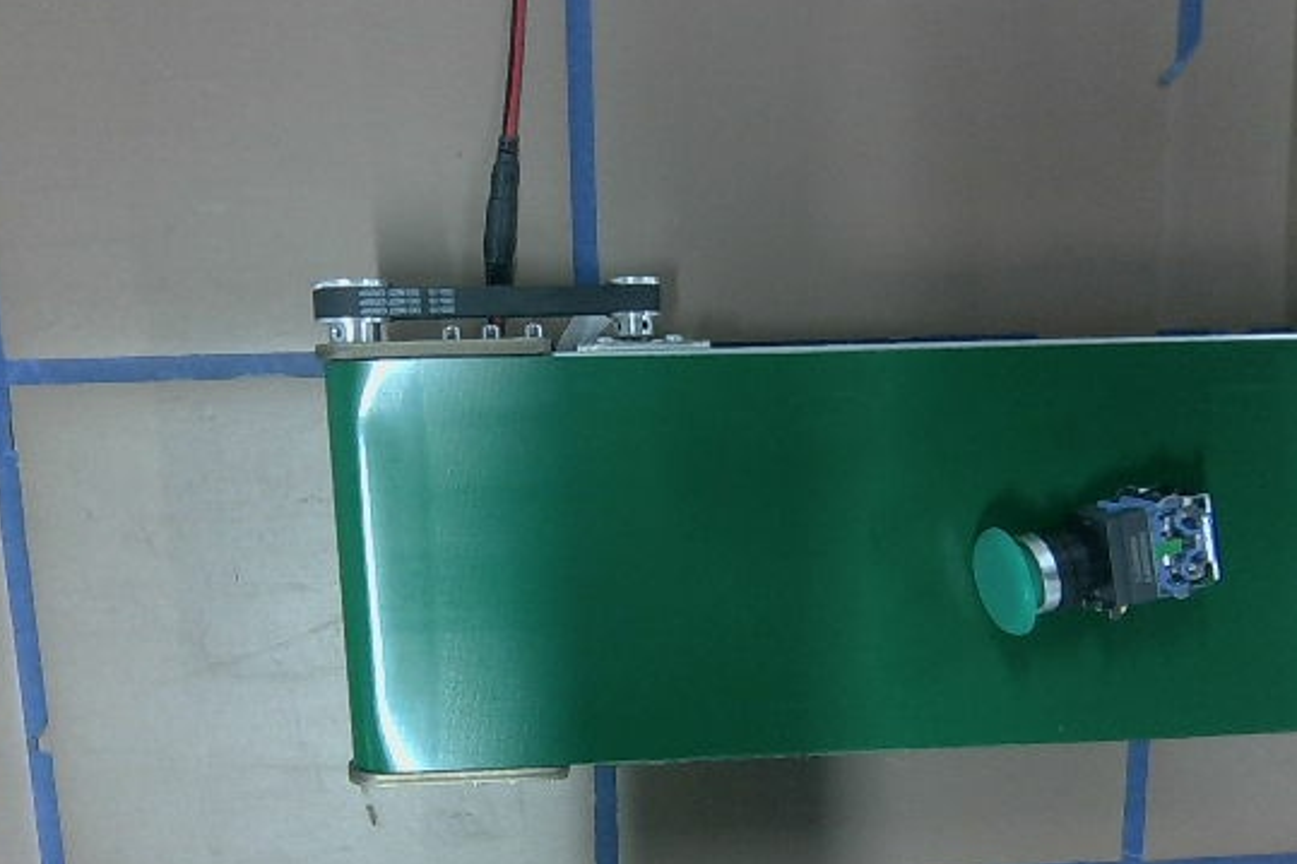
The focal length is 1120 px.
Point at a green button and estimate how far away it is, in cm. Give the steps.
Location: (1009, 578)
Endpoints: (991, 527), (1027, 635)
Size in pixels = sqrt((1027 - 991)**2 + (635 - 527)**2) = 114 px
Physical size ~ 4.0 cm
Distance = focal length * physical size / size in pixels = 1120 * 4.0 / 114 = 39.3 cm
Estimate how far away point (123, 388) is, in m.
0.448
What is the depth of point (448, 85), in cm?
43.4
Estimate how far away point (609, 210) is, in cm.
44.6
